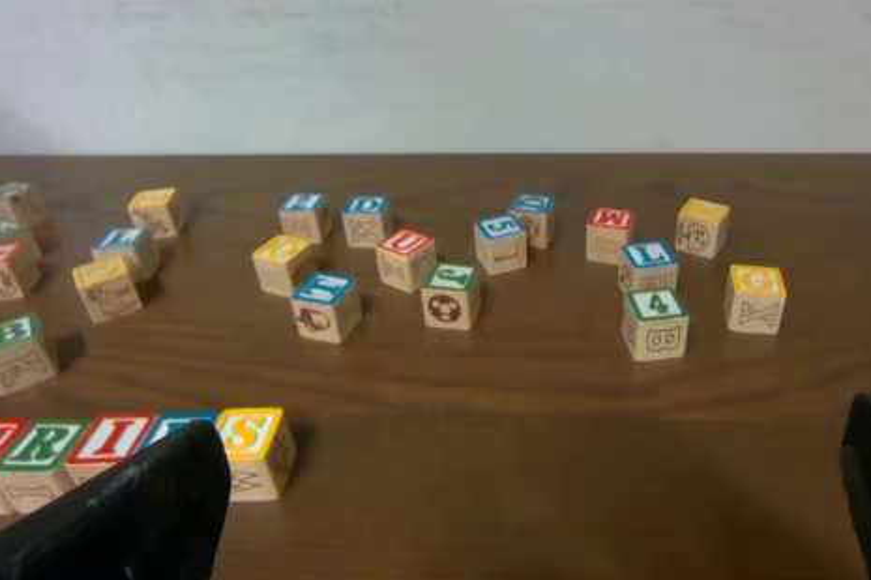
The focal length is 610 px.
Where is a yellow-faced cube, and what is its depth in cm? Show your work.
Pixel: (285, 257)
Edges: (260, 287), (305, 238)
Apparent size = sqrt((305 - 260)**2 + (287 - 238)**2) = 67 px
Actual size ~ 4.5 cm
Distance = focal length * actual size / apparent size = 610 * 4.5 / 67 = 41.0 cm
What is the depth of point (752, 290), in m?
0.363
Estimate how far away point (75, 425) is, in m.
0.284
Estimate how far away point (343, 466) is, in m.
0.297
